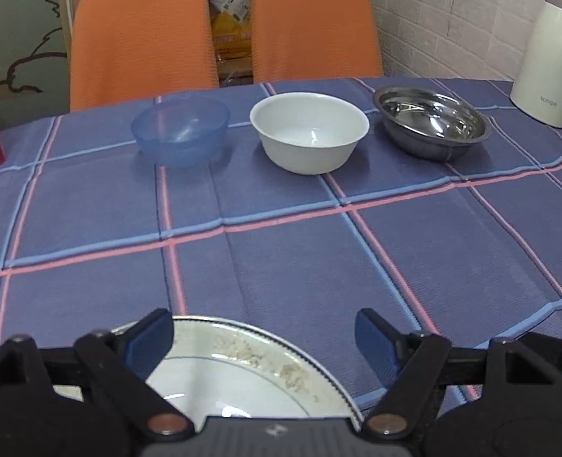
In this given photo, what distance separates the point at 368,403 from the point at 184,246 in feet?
0.588

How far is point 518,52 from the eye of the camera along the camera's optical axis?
647 millimetres

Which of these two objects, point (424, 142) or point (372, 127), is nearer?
point (424, 142)

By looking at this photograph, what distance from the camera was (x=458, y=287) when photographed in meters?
0.268

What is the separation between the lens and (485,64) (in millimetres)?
757

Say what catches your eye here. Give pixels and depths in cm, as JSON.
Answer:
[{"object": "stacked plates", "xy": [247, 372], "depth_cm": 19.0}, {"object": "checked tablecloth", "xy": [293, 252], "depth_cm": 28.9}, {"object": "thermos", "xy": [561, 56], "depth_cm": 44.2}]

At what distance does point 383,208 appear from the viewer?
332mm

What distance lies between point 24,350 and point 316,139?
1.205 feet

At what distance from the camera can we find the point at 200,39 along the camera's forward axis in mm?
793

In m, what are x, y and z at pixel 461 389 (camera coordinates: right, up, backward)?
(0.110, -0.099, -0.195)

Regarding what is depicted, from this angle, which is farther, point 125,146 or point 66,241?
point 125,146

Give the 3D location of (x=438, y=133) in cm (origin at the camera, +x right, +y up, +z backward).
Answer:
(19.4, 11.7, -42.2)

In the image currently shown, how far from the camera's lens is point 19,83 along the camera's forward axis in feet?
3.790

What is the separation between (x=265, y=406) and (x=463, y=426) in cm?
14.5

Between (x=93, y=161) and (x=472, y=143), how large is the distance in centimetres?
41.0

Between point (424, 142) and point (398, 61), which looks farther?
point (398, 61)

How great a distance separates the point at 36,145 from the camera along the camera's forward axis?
0.396 m

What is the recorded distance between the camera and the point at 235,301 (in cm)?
25.4
